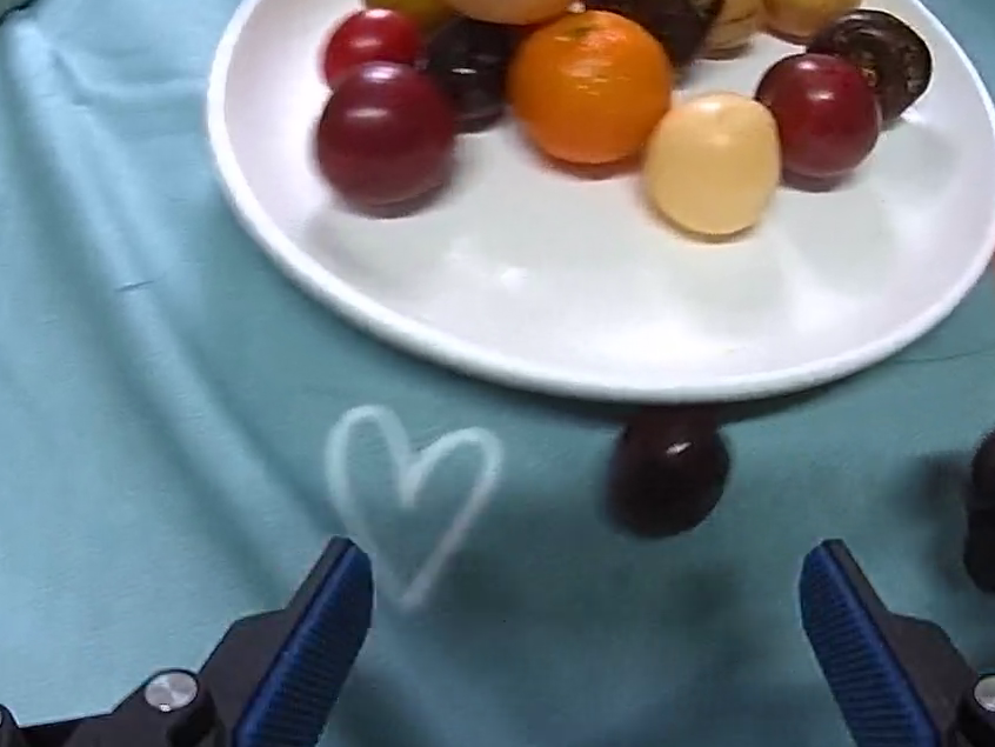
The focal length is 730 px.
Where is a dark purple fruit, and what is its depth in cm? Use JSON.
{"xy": [672, 464], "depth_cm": 15.0}
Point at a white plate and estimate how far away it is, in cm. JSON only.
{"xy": [534, 278], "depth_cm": 18.9}
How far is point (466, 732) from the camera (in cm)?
14.0
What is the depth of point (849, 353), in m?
0.15
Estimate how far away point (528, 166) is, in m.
0.21
